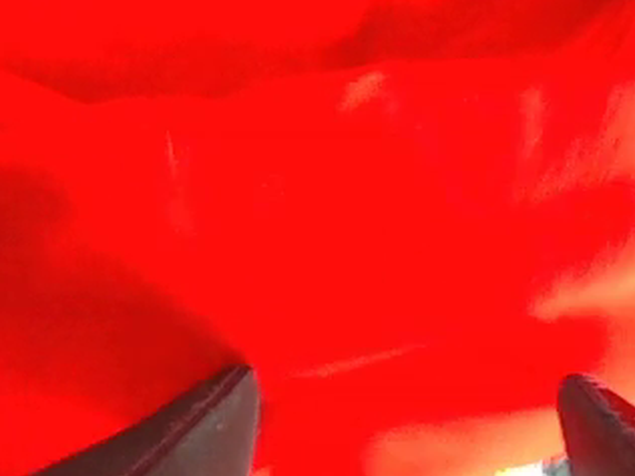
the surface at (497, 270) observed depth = 14.2 cm
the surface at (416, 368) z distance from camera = 15.3 cm
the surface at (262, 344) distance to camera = 14.4 cm
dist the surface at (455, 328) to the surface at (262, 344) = 3.7 cm
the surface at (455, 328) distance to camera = 14.9 cm
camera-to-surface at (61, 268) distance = 13.1 cm
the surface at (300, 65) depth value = 14.4 cm
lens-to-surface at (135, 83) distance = 13.5 cm
